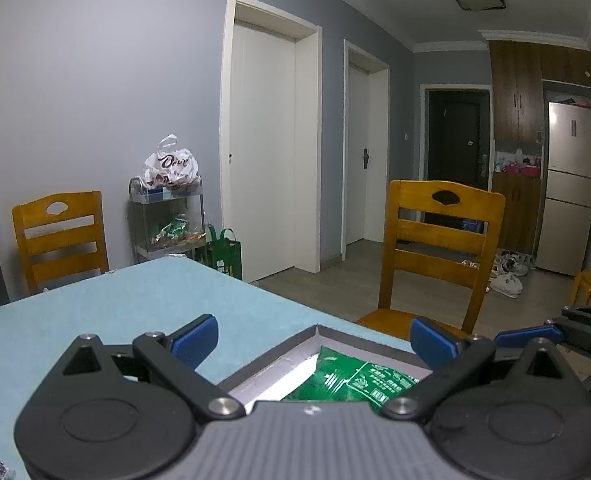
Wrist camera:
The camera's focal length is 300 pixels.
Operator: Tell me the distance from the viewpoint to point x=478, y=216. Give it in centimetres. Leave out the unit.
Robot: 83.4
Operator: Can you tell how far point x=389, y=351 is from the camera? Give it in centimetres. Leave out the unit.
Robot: 26.2
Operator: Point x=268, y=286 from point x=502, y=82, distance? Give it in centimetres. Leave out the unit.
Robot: 340.7
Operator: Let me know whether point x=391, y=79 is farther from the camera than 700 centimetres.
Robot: No.
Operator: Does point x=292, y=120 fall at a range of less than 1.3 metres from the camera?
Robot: No.
